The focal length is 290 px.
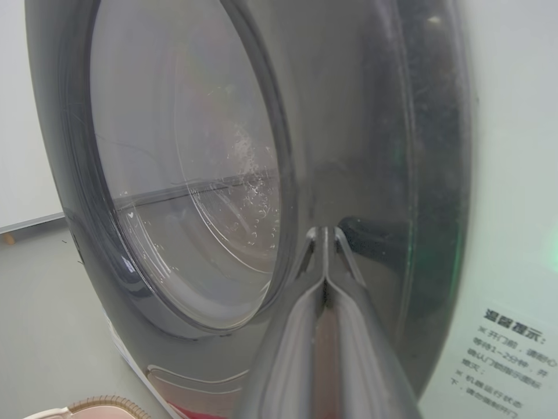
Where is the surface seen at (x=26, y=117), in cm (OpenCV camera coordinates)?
(-72.6, -26.3, 89.7)

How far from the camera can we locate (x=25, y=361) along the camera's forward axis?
55.7cm

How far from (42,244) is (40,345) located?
50.4 cm

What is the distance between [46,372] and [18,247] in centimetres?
60.8

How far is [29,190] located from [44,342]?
0.54 m

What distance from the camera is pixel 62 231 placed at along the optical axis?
107.1 cm

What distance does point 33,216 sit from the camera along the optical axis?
958 mm

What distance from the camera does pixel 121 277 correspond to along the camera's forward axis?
360mm

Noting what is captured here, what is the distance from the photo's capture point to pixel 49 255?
3.026 ft

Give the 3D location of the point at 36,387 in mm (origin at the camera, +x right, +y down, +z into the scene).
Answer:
(-429, 314, 505)

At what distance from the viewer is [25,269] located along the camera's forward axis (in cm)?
85.4

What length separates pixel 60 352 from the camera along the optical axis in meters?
0.58

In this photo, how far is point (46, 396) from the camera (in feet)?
1.61

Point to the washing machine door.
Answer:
[436,174]
